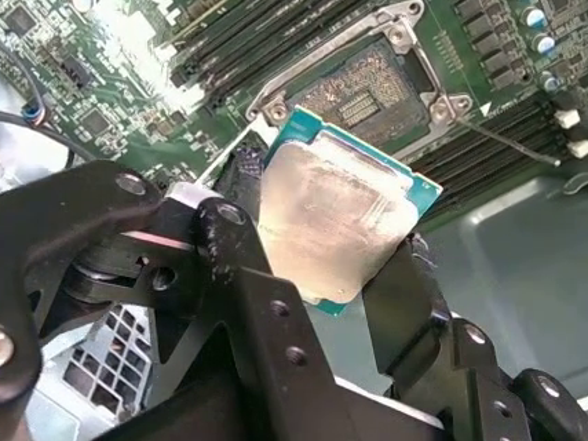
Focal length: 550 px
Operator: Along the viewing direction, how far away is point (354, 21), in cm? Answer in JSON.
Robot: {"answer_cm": 26.8}
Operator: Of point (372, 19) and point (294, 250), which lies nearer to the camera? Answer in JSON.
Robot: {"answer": "point (294, 250)"}
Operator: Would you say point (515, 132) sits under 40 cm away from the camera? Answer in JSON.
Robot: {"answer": true}
